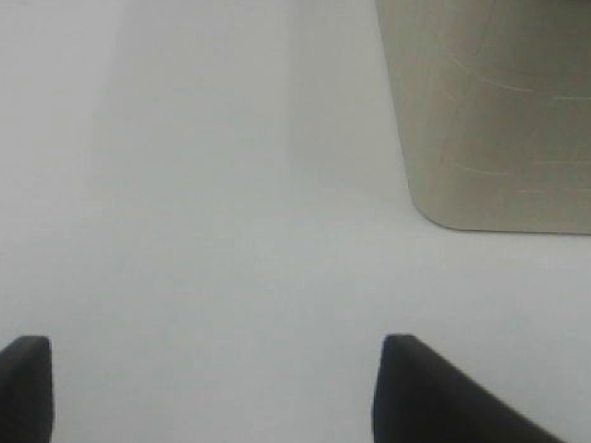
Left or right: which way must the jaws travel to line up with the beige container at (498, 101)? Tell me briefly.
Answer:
It's right for the beige container at (498, 101).
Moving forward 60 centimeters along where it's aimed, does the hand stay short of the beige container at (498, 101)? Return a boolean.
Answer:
false
